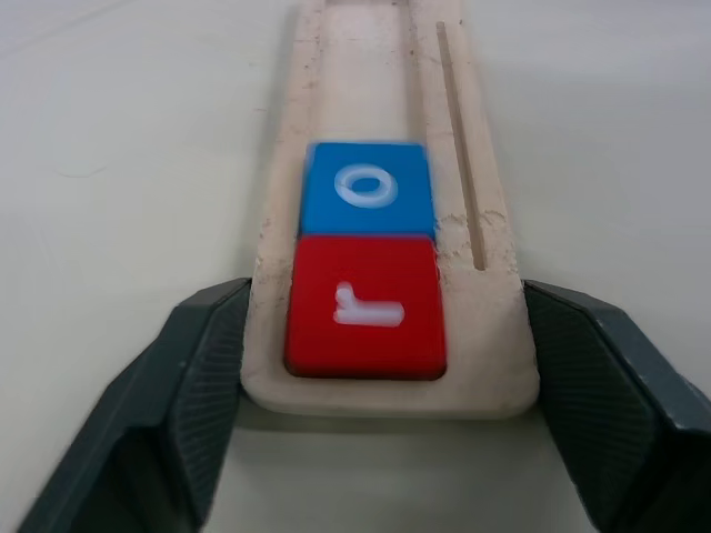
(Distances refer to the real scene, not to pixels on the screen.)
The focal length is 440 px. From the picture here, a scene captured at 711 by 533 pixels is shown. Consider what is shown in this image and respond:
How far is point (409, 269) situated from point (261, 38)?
12.1 cm

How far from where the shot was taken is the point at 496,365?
86 millimetres

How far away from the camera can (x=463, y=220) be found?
0.106 meters

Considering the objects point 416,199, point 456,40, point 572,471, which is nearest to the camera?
point 572,471

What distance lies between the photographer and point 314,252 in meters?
0.093

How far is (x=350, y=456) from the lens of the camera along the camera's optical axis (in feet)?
0.280

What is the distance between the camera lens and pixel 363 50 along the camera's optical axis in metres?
0.150

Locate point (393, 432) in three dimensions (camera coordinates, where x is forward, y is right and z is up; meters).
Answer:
(0.088, 0.008, -0.033)

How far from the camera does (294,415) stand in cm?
8.9

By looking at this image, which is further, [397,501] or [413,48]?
[413,48]

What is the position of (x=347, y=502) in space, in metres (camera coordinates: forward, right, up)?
(0.081, -0.001, -0.043)

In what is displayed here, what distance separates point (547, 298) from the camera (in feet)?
0.280

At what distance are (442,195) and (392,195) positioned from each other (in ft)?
0.050

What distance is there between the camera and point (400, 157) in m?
0.110

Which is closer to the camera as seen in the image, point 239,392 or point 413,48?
point 239,392

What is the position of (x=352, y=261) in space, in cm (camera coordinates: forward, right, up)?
(9.2, 0.0, 0.2)

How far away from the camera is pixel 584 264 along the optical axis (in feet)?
0.352

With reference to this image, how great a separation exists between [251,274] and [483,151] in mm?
70

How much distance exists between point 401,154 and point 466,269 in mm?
34

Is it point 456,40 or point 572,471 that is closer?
point 572,471

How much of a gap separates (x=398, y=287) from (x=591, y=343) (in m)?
0.036

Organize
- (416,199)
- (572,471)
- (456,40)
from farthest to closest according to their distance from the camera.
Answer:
(456,40) → (416,199) → (572,471)

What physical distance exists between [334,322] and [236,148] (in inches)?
2.90
